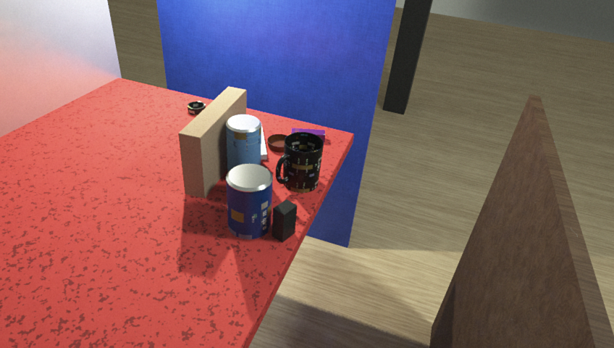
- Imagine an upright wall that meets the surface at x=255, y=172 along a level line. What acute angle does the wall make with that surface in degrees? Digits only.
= 90
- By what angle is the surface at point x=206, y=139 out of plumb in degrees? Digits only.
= 0
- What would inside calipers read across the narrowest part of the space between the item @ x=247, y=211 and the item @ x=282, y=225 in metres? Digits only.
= 0.008
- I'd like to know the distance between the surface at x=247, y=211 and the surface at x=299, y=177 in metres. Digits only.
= 0.165
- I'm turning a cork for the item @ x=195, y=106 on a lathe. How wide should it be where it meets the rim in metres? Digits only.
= 0.037
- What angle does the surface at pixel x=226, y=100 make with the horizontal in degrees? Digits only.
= 0
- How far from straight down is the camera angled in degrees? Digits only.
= 55
